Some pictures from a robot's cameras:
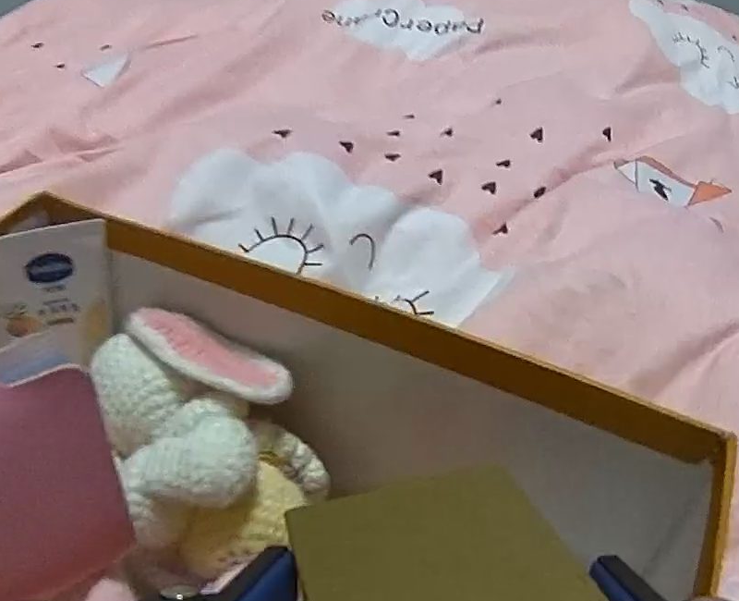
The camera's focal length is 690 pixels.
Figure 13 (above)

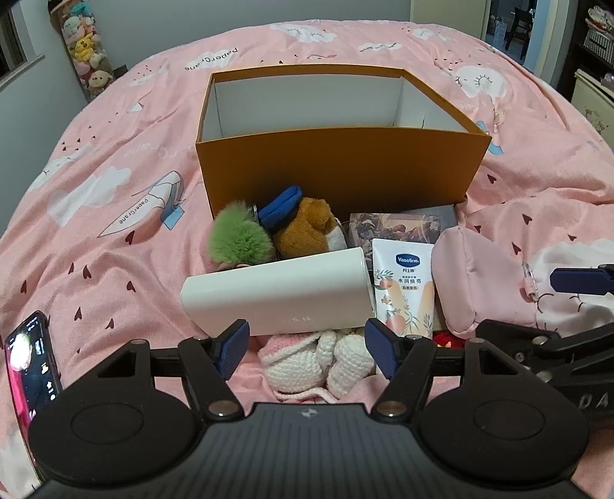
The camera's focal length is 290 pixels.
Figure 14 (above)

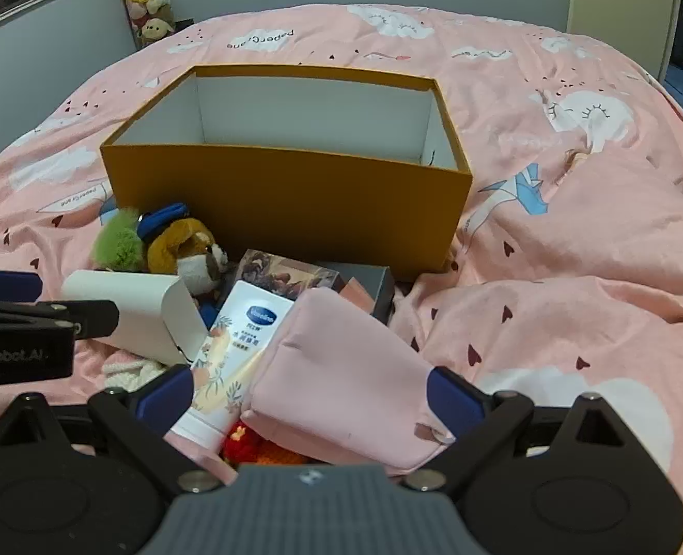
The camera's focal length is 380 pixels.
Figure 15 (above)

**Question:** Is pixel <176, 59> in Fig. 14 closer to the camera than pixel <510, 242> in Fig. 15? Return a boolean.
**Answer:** false

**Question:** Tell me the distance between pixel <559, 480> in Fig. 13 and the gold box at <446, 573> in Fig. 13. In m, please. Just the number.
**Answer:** 0.118

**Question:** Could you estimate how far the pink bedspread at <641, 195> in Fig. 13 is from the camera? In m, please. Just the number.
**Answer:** 0.435

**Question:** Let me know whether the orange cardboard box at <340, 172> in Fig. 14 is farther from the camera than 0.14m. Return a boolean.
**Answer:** true

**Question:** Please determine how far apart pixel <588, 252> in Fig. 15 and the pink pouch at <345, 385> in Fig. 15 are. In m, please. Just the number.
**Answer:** 0.214

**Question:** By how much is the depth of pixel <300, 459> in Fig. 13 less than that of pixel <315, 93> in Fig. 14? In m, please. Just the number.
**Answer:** 0.122

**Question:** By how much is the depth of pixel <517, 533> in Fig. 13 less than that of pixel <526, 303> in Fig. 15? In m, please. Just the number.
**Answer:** 0.107

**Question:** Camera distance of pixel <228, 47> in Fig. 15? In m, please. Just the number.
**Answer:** 0.783

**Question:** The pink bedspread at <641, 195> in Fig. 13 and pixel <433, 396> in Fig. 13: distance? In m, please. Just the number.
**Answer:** 0.276

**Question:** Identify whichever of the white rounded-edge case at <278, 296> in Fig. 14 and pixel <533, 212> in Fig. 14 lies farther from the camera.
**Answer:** pixel <533, 212> in Fig. 14

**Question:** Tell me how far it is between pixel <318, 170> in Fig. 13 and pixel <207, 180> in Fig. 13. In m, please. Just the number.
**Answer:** 0.070

